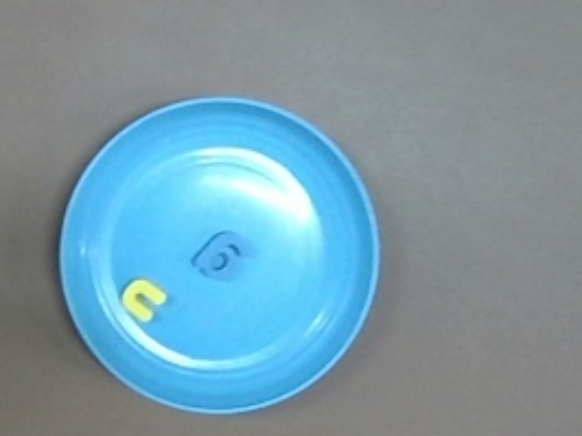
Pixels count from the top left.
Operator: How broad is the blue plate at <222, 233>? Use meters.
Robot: Around 0.197 meters, I'd say.
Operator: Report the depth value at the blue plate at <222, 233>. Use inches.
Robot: Roughly 21.2 inches from the viewpoint.
